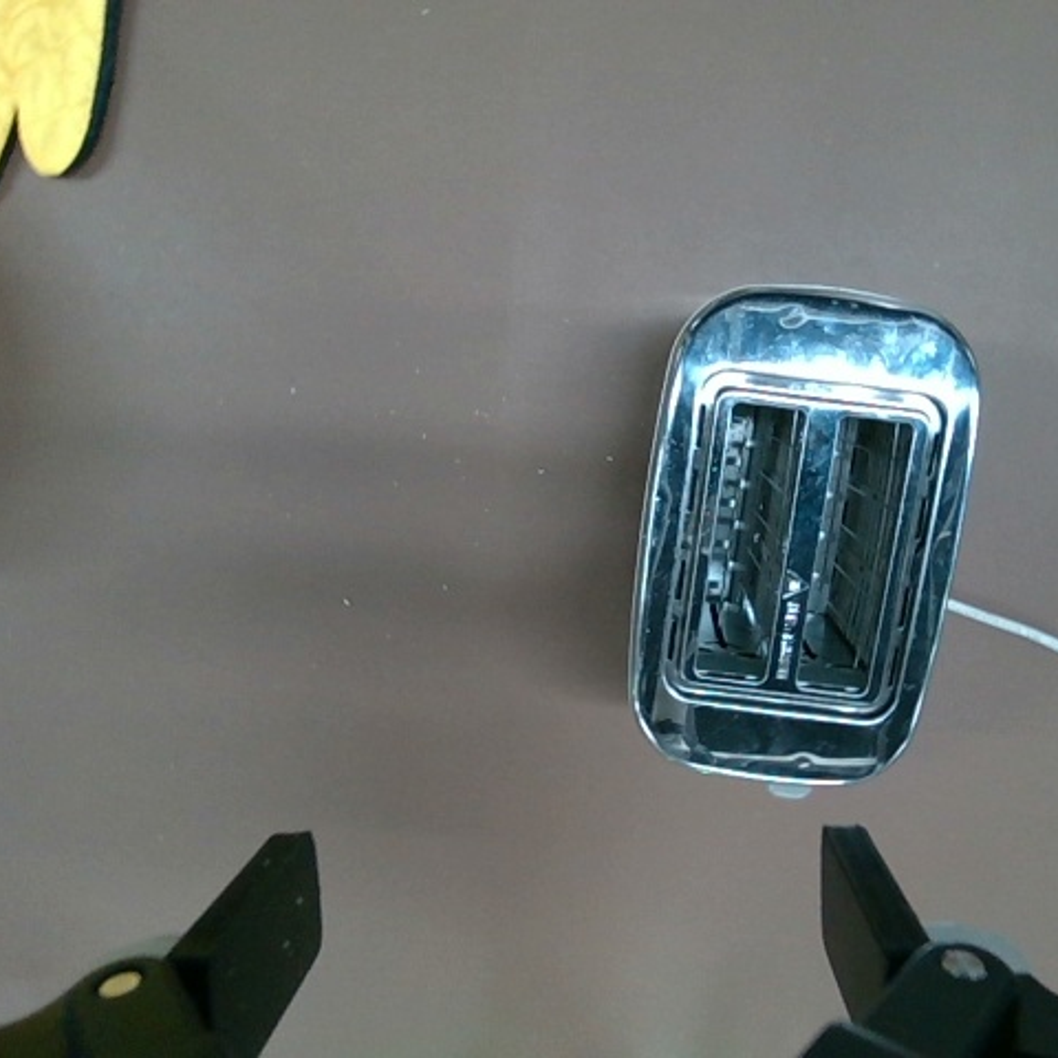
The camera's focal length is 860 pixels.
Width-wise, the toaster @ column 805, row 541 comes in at 0.158 m.
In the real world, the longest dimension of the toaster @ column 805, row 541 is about 0.246 m.
